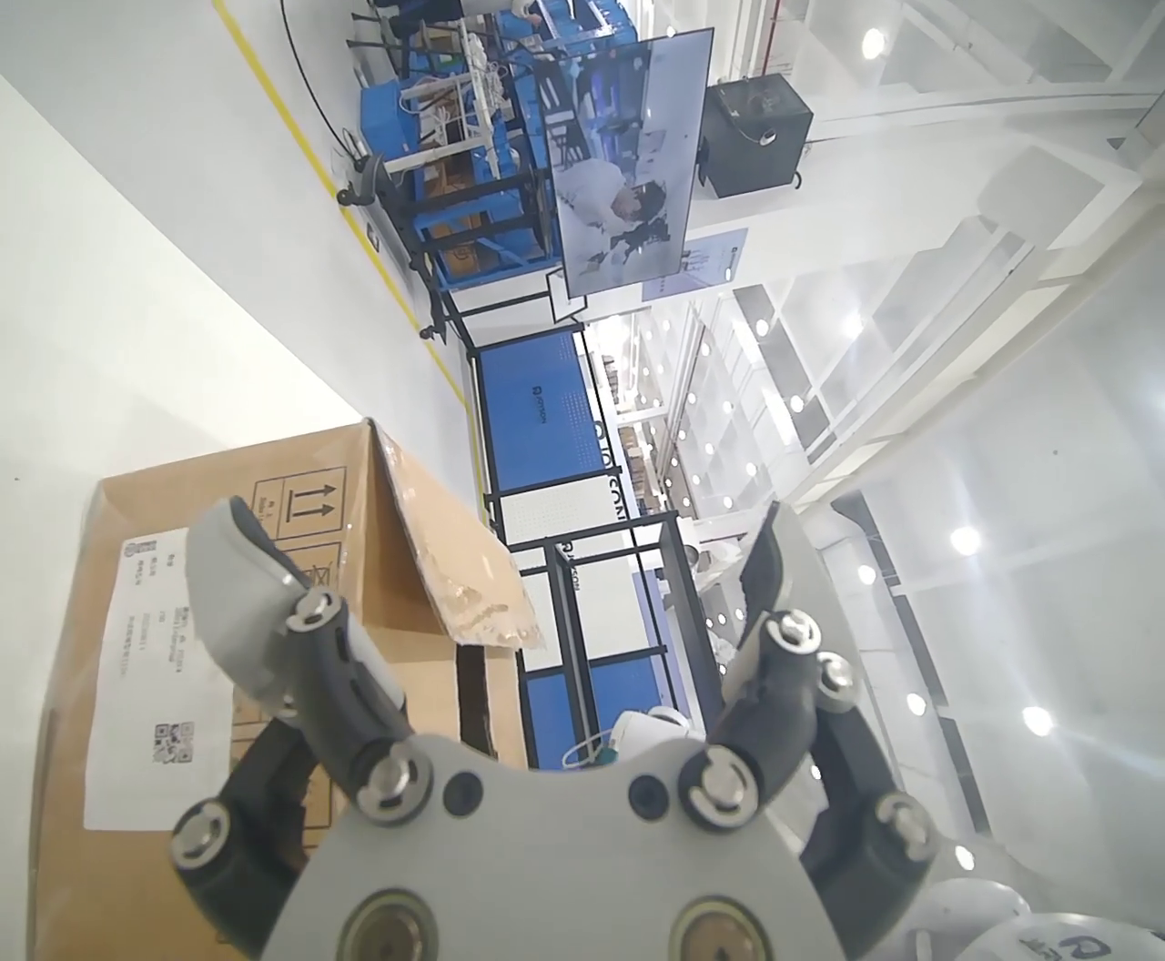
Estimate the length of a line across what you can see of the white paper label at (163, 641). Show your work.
Physical size ≈ 12.7 cm
Edges: (154, 830), (169, 532)
Size in pixels = sqrt((169 - 154)^2 + (830 - 532)^2) = 298 px
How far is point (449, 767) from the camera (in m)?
0.062
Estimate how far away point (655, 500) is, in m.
6.079
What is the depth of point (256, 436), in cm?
35.4
